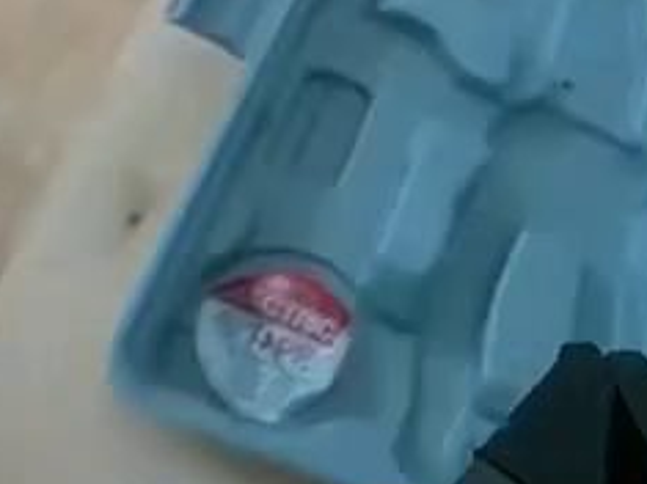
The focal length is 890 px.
**Which has the larger depth value, pixel <185, 422> or pixel <516, 152>?**
pixel <516, 152>

**Camera distance of pixel <535, 166>?**
0.235 m

**In this picture, how far from the camera is pixel <345, 279>?**
0.213 m

**what is distance of pixel <450, 119> to the camera**
0.236 m

